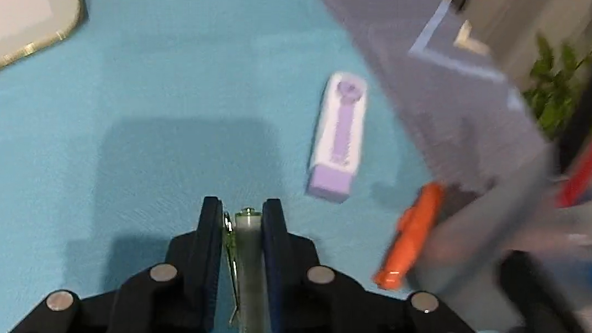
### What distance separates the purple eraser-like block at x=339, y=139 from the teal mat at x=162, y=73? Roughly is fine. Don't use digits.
one hundred ten millimetres

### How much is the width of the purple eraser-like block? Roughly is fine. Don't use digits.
twenty-six millimetres

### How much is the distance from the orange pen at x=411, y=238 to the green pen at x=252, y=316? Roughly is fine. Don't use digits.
ninety millimetres

